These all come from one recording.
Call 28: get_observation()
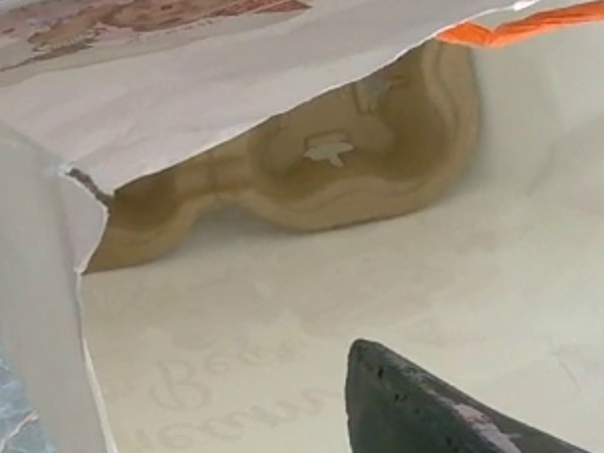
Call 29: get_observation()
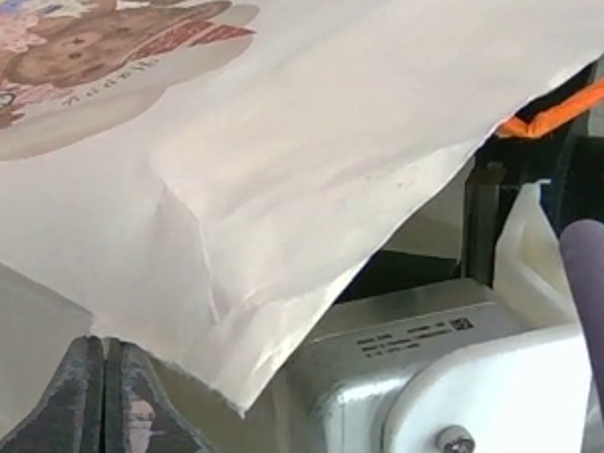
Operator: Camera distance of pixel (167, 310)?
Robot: About 13.6 cm from the camera.
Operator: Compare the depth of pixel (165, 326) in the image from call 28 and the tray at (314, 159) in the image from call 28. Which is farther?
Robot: The tray at (314, 159) in the image from call 28 is more distant.
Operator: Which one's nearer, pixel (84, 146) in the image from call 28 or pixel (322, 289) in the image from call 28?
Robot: Pixel (84, 146) in the image from call 28 is closest.
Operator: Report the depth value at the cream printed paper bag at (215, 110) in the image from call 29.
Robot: It's about 16.8 cm away.
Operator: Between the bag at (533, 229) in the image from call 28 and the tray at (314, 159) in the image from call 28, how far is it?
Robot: 9.1 cm
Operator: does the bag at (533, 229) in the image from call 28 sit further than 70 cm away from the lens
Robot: No.
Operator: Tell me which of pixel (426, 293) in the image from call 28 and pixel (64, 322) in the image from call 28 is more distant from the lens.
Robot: It's pixel (426, 293) in the image from call 28.
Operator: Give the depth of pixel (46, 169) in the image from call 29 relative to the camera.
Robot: 16.3 cm from the camera.
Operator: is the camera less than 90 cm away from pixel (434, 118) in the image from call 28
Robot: Yes.
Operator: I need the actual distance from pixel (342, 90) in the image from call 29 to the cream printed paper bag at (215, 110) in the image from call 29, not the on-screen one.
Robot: Around 2.4 cm.
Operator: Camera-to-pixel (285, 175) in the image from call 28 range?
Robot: I'd say 36.5 cm.
